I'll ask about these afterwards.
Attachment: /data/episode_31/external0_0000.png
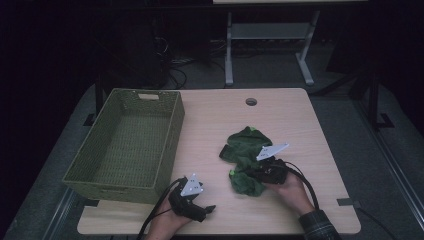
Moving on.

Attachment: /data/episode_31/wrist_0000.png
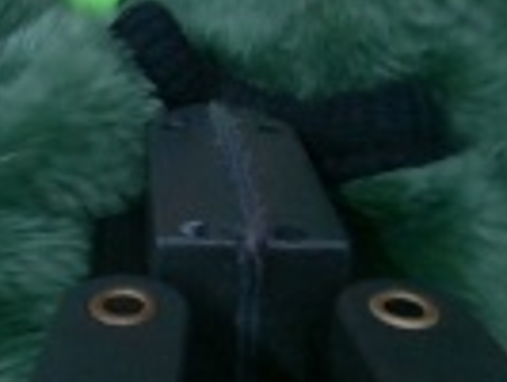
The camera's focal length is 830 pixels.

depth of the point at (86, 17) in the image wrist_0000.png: 10.1 cm
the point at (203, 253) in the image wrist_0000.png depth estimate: 7.7 cm
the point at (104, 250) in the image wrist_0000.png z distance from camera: 8.8 cm
